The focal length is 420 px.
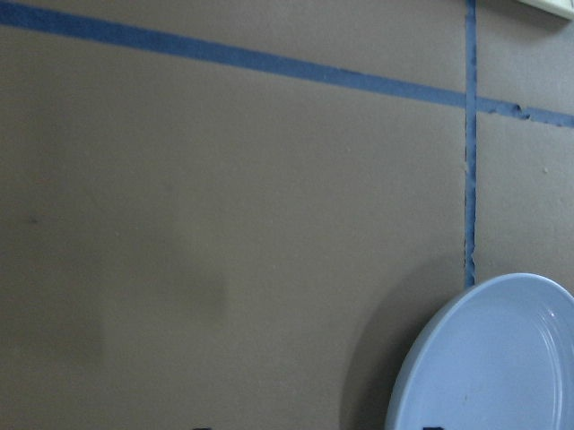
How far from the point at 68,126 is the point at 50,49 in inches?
1.30

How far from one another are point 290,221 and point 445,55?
0.511 ft

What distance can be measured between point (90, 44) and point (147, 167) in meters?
0.059

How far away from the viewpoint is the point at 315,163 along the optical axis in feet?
0.758

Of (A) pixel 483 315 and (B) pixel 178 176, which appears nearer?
(B) pixel 178 176

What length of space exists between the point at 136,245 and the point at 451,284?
0.647 feet

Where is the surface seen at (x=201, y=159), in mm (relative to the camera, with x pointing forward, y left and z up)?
(204, 42, 28)

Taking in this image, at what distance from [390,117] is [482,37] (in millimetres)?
102

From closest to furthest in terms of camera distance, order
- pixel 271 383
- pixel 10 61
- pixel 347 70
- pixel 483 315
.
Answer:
1. pixel 10 61
2. pixel 271 383
3. pixel 347 70
4. pixel 483 315

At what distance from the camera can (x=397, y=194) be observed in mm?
255

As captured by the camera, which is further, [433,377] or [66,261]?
[433,377]

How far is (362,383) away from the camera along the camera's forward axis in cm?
24.3

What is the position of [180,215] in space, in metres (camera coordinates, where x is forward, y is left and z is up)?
(0.200, 0.051, 0.001)

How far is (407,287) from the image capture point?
0.258m

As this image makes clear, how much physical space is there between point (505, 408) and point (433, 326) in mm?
115

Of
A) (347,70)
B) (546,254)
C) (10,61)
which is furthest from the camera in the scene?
(546,254)

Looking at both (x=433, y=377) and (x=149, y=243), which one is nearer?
(x=149, y=243)

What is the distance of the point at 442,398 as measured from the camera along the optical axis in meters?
0.261

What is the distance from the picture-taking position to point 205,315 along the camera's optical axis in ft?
0.670

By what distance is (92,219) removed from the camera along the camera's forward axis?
0.184 meters

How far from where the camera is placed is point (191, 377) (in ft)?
0.660

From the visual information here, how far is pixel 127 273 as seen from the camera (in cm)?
19.0

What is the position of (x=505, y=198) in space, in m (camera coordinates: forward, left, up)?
(0.296, -0.155, 0.014)
